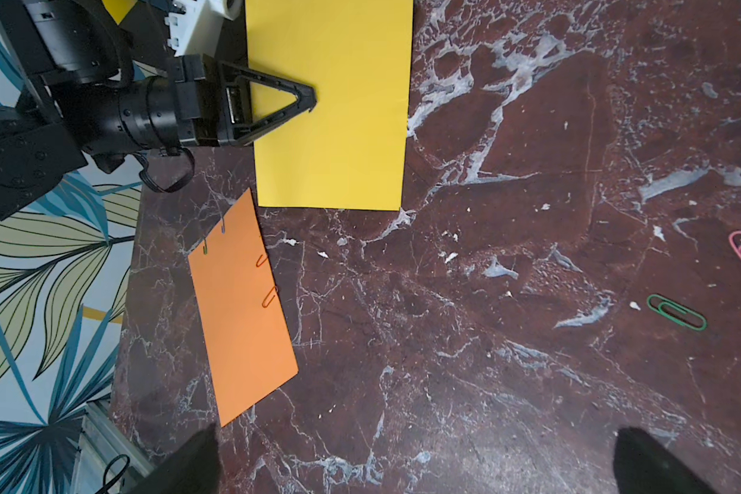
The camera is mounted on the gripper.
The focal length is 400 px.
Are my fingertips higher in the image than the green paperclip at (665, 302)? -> no
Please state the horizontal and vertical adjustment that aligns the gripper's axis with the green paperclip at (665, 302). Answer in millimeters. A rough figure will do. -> right: 135, down: 47
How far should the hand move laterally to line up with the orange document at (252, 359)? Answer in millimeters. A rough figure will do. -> left: 178
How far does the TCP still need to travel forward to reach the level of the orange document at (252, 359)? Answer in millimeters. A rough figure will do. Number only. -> 262
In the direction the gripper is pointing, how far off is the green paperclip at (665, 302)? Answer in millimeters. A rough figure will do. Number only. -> 116
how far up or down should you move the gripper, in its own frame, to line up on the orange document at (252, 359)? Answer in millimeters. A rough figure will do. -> down: 229
